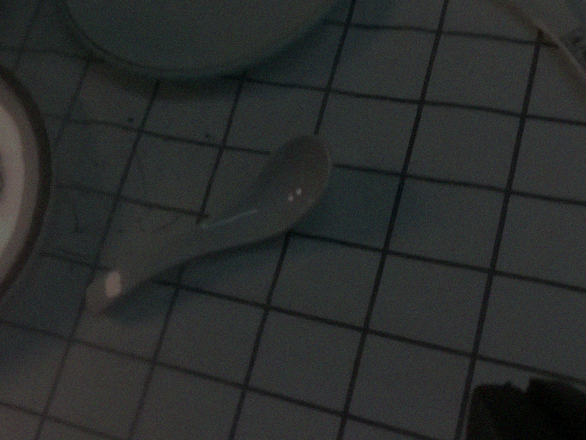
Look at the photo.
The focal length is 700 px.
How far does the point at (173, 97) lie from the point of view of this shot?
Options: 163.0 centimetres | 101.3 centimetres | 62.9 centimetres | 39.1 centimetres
39.1 centimetres
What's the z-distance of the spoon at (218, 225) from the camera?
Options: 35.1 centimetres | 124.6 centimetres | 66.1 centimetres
35.1 centimetres
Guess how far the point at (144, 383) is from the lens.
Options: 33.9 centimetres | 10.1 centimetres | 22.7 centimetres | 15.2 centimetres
33.9 centimetres
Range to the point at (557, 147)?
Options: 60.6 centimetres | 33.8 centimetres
33.8 centimetres
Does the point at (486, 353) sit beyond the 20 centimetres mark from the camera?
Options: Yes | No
Yes
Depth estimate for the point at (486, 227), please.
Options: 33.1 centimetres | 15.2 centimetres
33.1 centimetres
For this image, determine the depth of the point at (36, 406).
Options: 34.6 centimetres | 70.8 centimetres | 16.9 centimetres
34.6 centimetres
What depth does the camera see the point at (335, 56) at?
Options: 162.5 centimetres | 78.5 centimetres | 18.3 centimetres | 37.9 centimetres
37.9 centimetres
